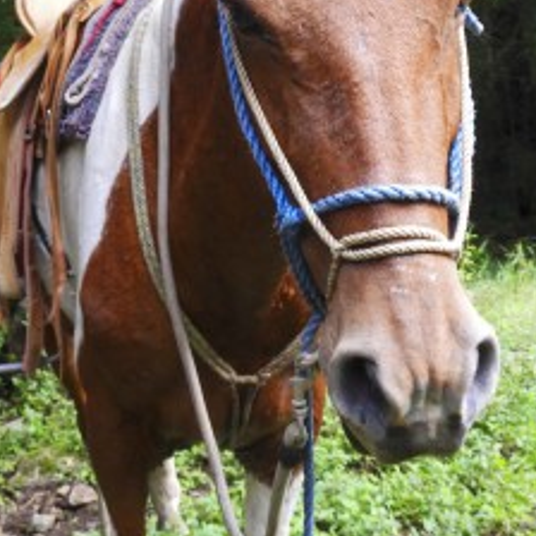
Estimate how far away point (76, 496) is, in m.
3.88
